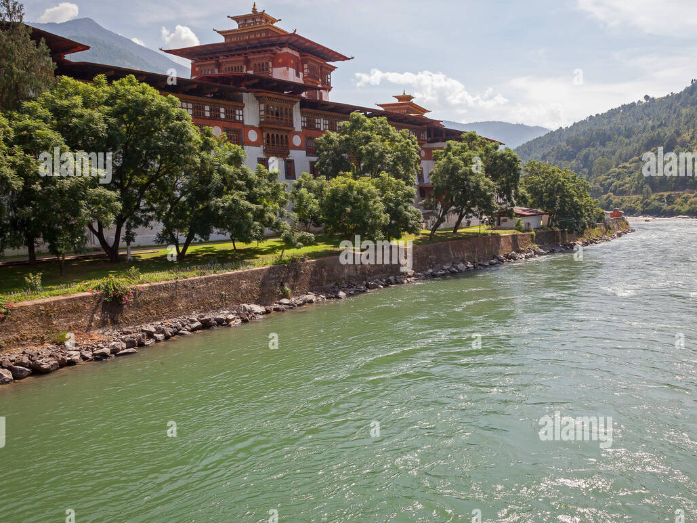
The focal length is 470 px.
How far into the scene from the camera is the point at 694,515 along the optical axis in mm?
9166

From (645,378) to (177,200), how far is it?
95.0ft

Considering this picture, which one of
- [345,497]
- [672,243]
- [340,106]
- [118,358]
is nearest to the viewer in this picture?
[345,497]

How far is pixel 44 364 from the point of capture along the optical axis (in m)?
20.3

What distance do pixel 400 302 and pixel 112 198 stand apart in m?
18.2

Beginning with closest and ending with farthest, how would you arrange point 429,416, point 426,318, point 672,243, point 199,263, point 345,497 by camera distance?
point 345,497 → point 429,416 → point 426,318 → point 199,263 → point 672,243

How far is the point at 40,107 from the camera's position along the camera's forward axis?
27041 mm

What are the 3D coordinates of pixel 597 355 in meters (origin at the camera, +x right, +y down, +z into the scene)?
(10.34, 3.88, 18.91)

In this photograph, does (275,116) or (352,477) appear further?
(275,116)

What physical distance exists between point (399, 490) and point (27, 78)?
32629 millimetres

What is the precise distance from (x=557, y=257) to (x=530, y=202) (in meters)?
19.1

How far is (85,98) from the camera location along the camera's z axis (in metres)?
29.9

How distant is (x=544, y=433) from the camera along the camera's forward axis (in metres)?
12.8

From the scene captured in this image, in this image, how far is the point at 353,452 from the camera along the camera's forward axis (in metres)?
12.5

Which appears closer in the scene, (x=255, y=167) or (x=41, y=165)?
(x=41, y=165)

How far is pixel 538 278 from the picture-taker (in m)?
40.8

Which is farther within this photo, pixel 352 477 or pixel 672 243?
pixel 672 243

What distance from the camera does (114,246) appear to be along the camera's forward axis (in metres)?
31.4

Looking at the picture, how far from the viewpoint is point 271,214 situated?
35008mm

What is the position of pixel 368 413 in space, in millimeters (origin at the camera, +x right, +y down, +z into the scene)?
(639, 4830, 14818)

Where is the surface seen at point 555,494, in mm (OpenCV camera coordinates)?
(4639, 5233, 10140)

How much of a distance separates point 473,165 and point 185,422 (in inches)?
1729

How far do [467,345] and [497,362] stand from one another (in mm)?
2559
